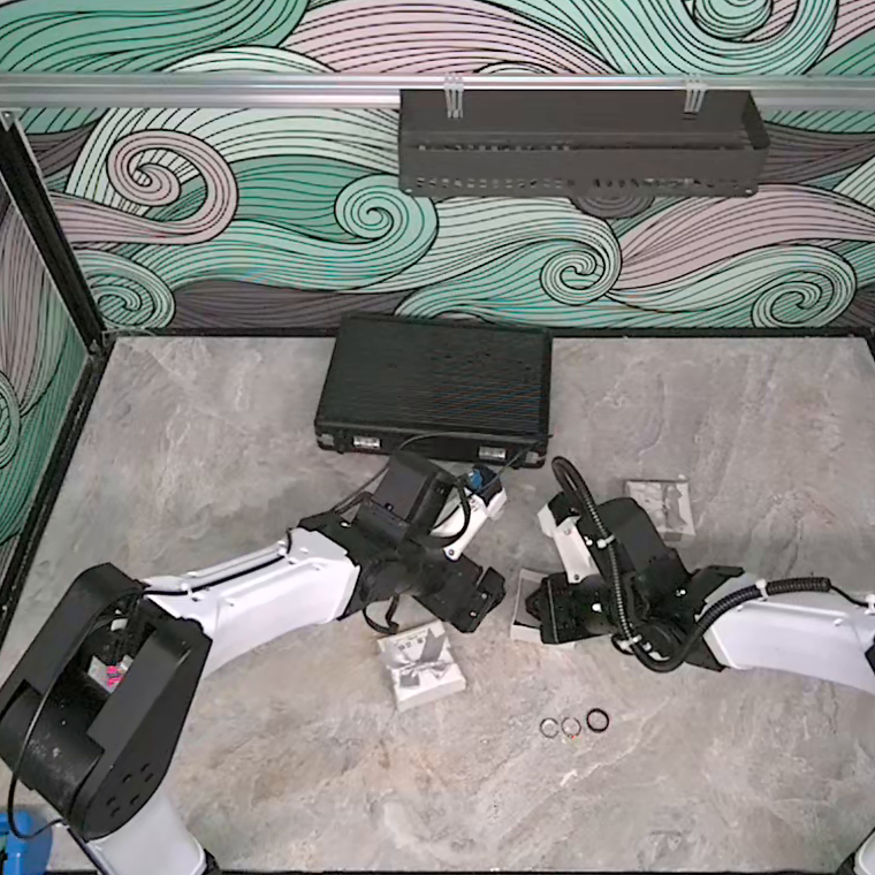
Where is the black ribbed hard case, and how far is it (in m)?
(484, 368), 1.110 m
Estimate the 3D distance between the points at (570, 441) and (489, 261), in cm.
28.4
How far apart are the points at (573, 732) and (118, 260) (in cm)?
87.3
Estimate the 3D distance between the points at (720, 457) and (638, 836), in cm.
48.1
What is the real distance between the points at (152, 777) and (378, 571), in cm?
23.2
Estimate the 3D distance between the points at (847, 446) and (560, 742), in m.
0.564
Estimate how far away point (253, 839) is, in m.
0.800
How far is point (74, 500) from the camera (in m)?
1.057
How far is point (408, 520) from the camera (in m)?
0.731
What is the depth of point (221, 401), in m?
1.163
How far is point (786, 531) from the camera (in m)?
1.021
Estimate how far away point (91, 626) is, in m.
0.480
